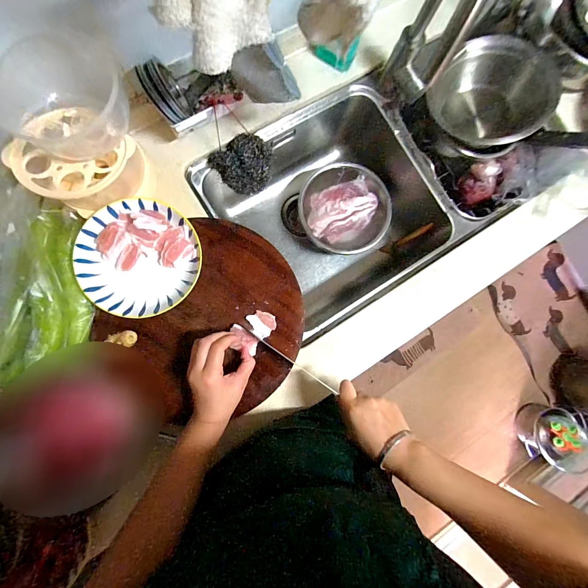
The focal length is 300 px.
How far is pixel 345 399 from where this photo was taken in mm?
420

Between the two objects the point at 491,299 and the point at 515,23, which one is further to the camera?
the point at 491,299

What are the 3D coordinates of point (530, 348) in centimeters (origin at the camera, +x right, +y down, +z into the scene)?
(107.8, 24.9, 136.6)

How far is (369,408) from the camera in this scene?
1.338 ft

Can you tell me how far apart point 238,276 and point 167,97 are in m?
0.280

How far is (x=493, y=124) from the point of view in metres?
0.639

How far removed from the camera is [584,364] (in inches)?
49.08

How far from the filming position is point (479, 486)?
4.204 feet

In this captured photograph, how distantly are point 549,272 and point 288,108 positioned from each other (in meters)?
1.595

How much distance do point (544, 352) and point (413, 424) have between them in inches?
26.75

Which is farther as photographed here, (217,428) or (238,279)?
(238,279)

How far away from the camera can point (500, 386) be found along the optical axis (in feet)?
4.412

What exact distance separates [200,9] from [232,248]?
0.957 ft

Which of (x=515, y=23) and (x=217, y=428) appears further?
(x=515, y=23)

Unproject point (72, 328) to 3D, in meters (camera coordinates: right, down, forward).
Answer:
(-0.320, 0.049, 0.433)

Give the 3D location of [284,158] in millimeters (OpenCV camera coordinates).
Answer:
(-22, -326, 723)

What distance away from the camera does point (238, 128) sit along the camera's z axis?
1.826 feet

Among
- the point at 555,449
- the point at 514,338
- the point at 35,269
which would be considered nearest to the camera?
the point at 35,269

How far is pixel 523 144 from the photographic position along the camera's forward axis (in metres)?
0.638

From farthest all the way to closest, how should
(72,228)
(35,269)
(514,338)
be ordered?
(514,338)
(72,228)
(35,269)

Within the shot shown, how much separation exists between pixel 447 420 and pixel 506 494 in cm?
32.7

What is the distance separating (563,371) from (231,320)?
1554 millimetres

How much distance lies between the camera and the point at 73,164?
1.276 feet
